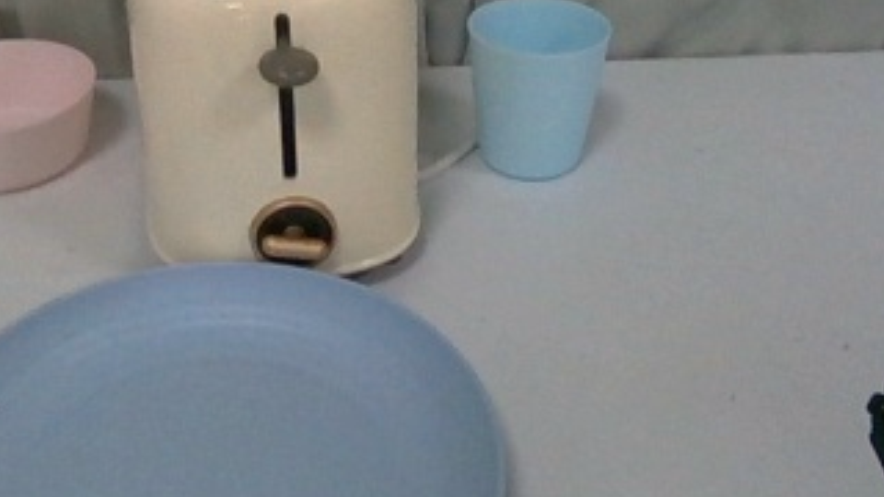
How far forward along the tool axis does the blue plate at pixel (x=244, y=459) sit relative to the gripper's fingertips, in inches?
About 9.5 in, forward only.
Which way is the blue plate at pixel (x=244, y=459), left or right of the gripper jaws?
That's left.
